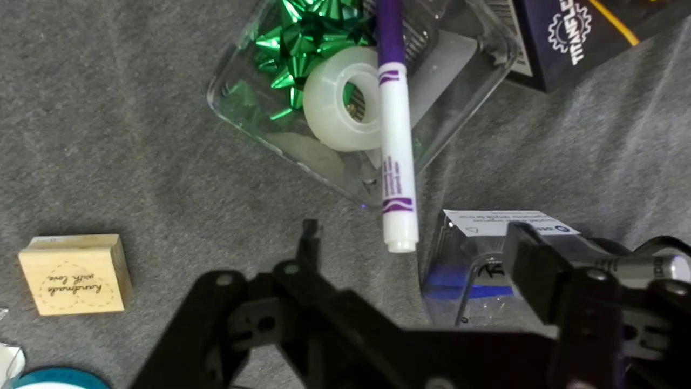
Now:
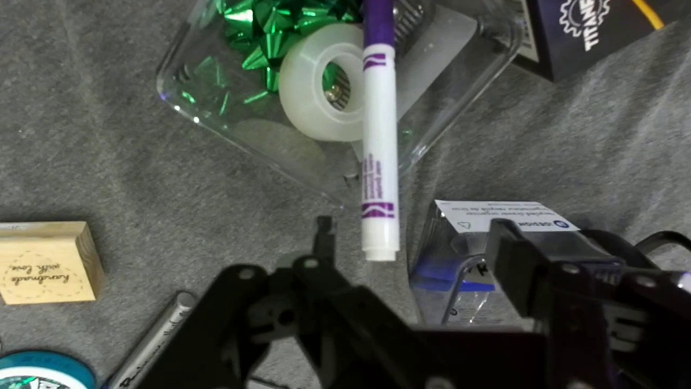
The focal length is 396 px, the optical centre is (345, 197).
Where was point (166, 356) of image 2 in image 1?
on the gripper
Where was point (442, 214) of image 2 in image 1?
[451, 223]
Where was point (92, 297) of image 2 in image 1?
[121, 307]
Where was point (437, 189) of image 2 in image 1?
[444, 200]
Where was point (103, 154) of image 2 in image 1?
[139, 170]
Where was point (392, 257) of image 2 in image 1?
[412, 249]
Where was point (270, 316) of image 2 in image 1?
on the gripper
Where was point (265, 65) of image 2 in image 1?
[291, 83]
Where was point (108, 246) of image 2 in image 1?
[137, 259]
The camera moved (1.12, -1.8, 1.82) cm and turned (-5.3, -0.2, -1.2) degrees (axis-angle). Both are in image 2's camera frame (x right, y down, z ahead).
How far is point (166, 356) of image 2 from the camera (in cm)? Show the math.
In image 1: it moves with the camera, so can't triangulate
Estimated depth ≈ 8.3 cm
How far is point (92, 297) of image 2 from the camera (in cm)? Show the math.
In image 1: (121, 307)
Lens distortion: small
With the camera's turn undone = (121, 307) rotated by (5.3, 0.2, 1.2) degrees = (126, 264)
Shift in x = 126 − 92 = 34 px
Pixels from centre = 126 − 345 = -219 px
Depth = (focal length × move right − pixels from centre × move ahead) ÷ shift = (396 × 1.12 − (-219) × 1.82) ÷ 34 = (443.52 − (-398.58)) ÷ 34 = 842.1 ÷ 34 = 24.8 cm
